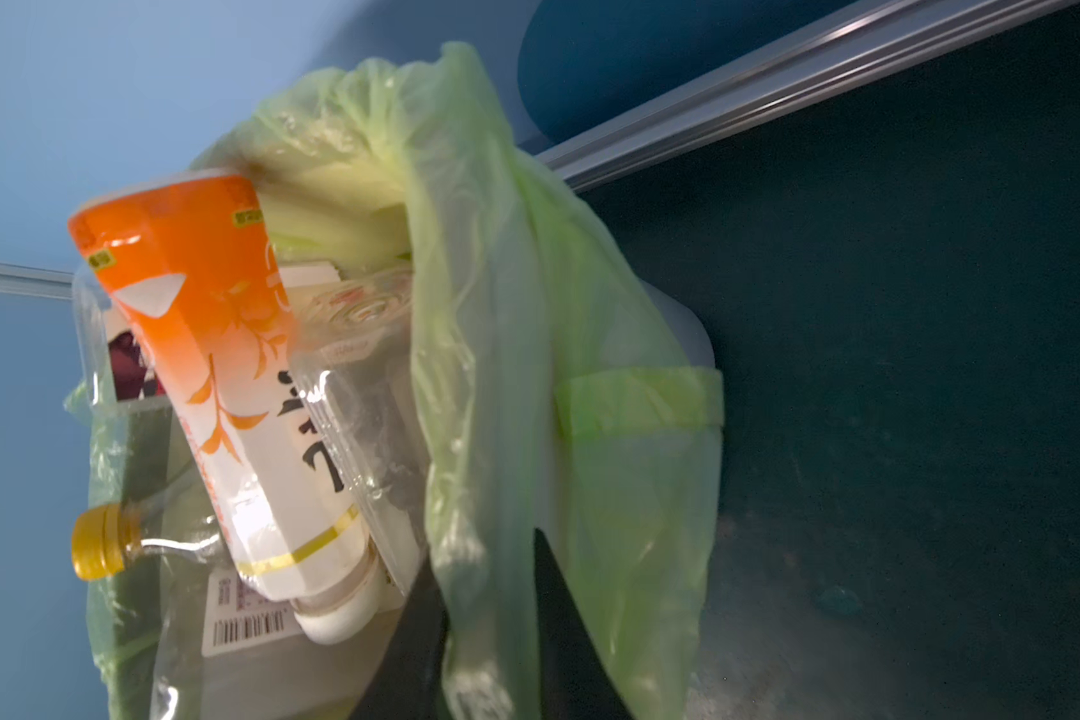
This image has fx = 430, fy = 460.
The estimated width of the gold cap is 1 inch.
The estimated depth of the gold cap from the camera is 7 inches.
